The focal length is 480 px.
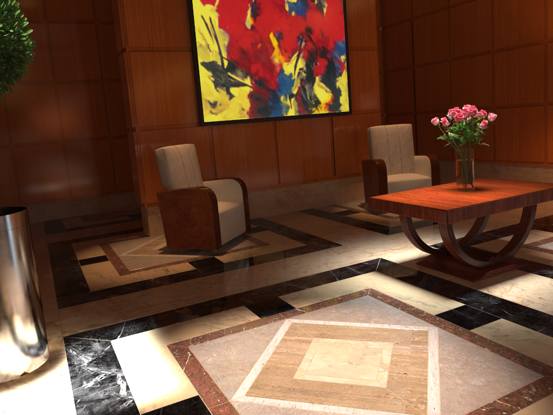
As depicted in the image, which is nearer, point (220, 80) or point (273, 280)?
point (273, 280)

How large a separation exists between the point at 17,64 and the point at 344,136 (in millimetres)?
4369

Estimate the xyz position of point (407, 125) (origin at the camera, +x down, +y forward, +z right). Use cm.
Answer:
(-76, 583, 160)

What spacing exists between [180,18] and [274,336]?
12.2 ft

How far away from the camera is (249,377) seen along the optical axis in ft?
7.00

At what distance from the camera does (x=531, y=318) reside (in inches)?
98.4

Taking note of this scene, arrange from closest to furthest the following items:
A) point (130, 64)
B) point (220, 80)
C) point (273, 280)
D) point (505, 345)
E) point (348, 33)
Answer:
point (505, 345)
point (273, 280)
point (130, 64)
point (220, 80)
point (348, 33)

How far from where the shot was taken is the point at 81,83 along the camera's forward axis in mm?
6674

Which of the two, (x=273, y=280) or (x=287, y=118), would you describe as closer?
(x=273, y=280)

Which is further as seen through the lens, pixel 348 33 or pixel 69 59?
pixel 69 59

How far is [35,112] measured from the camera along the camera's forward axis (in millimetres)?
6421

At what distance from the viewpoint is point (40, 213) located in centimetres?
660

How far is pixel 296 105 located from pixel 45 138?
3.49 m

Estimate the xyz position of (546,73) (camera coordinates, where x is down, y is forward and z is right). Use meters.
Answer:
(-1.50, 6.28, 3.54)

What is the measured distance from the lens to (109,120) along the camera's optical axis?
6.88 metres

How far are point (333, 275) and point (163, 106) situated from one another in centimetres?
270

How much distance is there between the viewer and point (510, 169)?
6.97 meters

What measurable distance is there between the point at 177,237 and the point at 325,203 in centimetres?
235

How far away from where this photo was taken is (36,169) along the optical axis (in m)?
6.49

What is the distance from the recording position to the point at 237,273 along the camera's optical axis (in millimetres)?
3648

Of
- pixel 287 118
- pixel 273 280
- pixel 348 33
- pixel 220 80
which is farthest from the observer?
pixel 348 33

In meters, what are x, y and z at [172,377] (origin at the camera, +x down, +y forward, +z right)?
(0.86, 2.19, -0.48)

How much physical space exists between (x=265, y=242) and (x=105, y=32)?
13.8 ft
